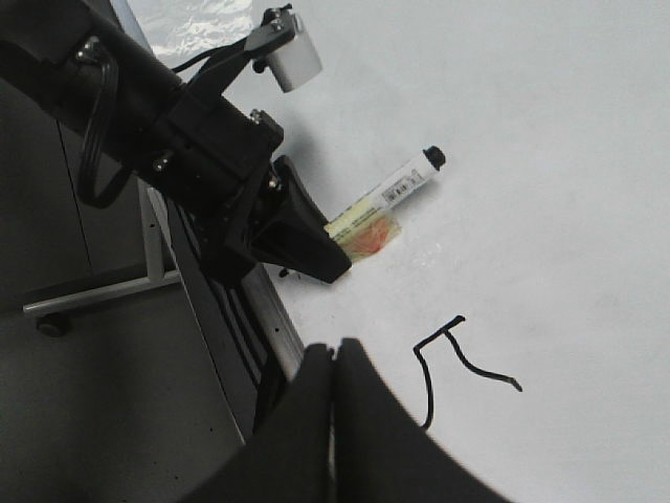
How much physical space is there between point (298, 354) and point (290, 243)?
0.079 metres

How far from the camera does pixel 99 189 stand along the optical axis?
27.9cm

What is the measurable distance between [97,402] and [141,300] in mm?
289

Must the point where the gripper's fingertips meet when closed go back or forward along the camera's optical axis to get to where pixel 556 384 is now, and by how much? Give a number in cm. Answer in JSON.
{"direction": "forward", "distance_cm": 14.1}

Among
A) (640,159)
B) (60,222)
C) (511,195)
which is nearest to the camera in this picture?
(640,159)

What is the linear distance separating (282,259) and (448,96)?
154mm

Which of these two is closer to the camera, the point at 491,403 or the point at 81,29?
the point at 81,29

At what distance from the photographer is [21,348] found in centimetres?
130.3

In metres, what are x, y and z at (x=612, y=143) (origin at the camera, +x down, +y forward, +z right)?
(-0.052, 0.278, 0.147)

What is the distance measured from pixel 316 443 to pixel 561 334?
22.3cm

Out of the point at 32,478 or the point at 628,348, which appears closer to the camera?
the point at 628,348

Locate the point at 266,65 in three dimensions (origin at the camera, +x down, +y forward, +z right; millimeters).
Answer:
(-97, 285, -40)

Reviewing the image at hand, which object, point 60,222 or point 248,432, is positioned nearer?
point 248,432

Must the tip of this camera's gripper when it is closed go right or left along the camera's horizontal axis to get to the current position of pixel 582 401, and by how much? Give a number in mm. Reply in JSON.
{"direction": "right", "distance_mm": 117}

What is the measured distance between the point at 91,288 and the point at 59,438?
37.1 centimetres

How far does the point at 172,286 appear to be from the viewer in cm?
145.4

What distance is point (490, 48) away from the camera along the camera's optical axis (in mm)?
335

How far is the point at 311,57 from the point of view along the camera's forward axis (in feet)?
0.904

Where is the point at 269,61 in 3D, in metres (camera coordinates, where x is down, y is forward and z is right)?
(-0.096, 0.276, -0.037)

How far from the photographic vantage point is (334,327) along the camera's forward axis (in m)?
0.336

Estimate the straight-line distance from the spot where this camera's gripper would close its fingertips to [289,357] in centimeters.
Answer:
23.0

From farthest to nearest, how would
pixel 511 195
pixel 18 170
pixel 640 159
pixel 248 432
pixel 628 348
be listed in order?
pixel 18 170 > pixel 248 432 > pixel 511 195 > pixel 640 159 > pixel 628 348

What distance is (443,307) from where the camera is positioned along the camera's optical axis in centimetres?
30.1

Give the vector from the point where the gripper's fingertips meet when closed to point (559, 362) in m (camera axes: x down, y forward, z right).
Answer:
(0.029, 0.143, 0.110)

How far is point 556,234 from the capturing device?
0.917 ft

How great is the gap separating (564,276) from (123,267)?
1278 mm

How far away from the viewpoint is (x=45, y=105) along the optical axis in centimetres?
25.5
